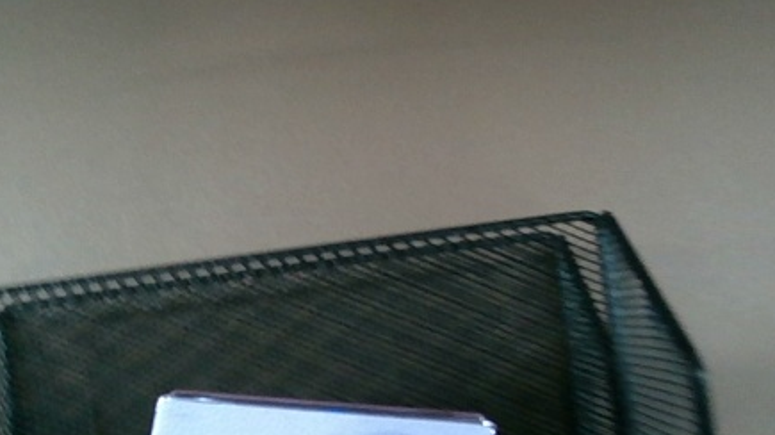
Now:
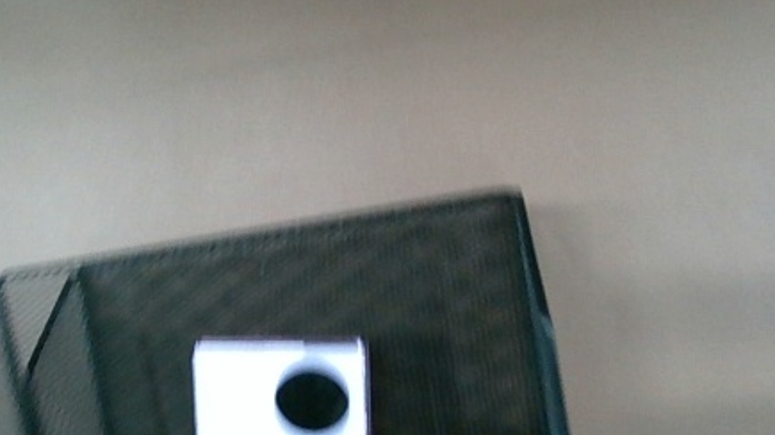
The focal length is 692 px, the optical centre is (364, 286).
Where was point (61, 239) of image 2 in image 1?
out of view
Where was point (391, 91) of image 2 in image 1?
[414, 105]
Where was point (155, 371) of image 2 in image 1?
out of view
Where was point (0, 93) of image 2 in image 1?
out of view
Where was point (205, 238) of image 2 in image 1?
[177, 270]
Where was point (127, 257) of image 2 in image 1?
[71, 292]
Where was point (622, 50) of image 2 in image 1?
[677, 75]
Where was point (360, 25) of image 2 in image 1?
[380, 28]
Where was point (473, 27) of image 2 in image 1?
[510, 39]
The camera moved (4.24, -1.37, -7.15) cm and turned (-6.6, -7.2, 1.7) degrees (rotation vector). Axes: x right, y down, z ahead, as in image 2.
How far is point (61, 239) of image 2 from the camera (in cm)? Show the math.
In image 1: out of view, so can't triangulate
Estimated depth ≈ 39.0 cm
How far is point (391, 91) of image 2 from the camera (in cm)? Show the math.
In image 1: (414, 105)
Lens distortion: small
With the camera's turn undone = (414, 105) rotated by (6.6, 7.2, -1.7) degrees = (499, 10)
Shift in x = 499 - 391 = 108 px
Pixels from centre = 499 - 364 = 135 px
Depth = (focal length · move right - pixels from centre · move ahead) / shift = (692 · 4.24 - 135 · (-7.15)) / 108 = (2934.08 - (-965.25)) / 108 = 3899.33 / 108 = 36.1 cm
